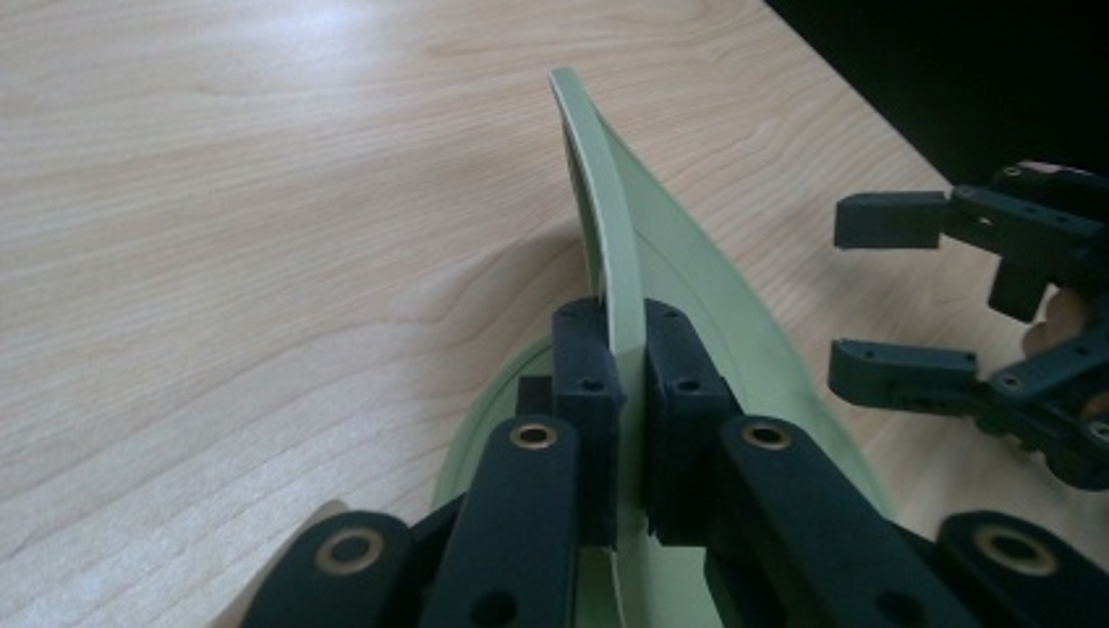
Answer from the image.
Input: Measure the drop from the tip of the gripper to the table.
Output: around 0.066m
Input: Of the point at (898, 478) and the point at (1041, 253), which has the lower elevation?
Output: the point at (898, 478)
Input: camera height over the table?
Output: around 0.156m
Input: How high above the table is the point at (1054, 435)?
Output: around 0.064m
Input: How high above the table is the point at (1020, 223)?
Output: around 0.070m
